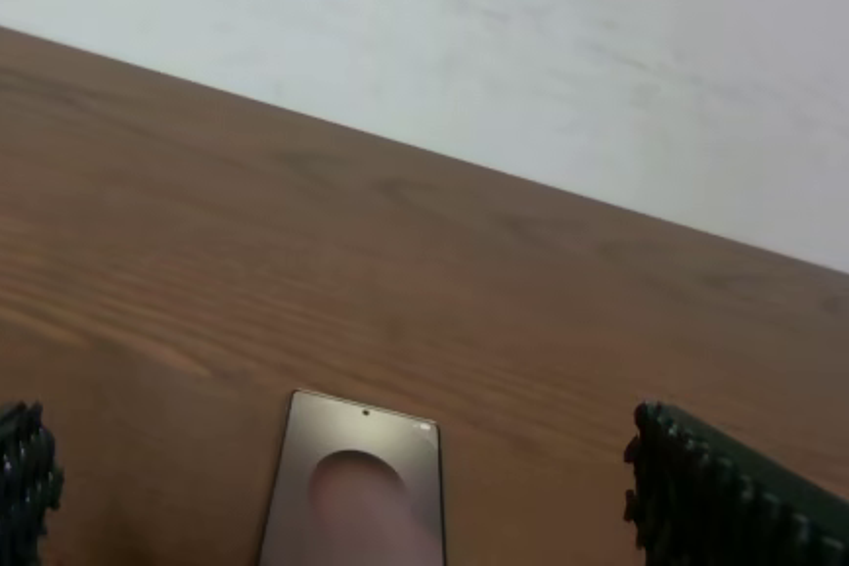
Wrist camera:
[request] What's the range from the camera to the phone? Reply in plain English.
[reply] The phone lies at roughly 0.273 m from the camera.
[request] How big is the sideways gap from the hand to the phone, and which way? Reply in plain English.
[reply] In the left-right direction, the phone is displaced from the claw by 0.001 m right.
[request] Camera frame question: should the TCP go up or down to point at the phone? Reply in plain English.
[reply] From the wrist cam's viewpoint, getting the tool on the phone means going down.
